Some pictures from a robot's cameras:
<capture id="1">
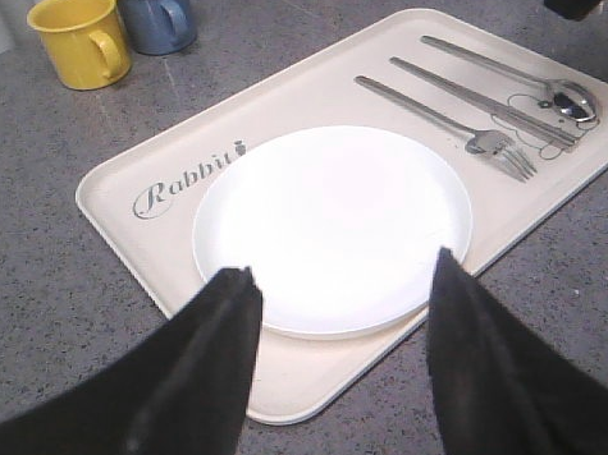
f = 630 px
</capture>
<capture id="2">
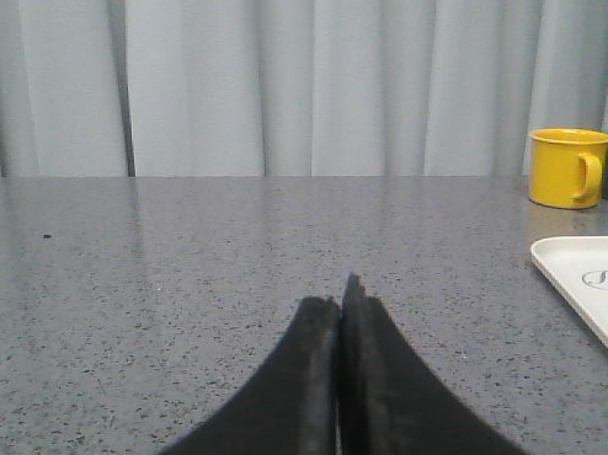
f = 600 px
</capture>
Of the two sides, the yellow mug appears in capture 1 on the left.
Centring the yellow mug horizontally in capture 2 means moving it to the left.
